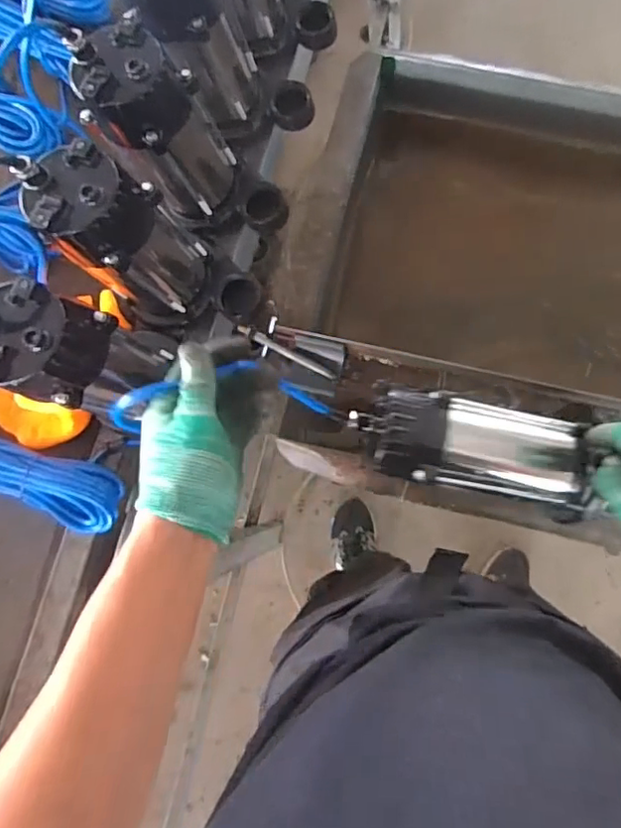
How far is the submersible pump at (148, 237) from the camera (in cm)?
56.8
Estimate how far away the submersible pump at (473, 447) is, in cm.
53.6
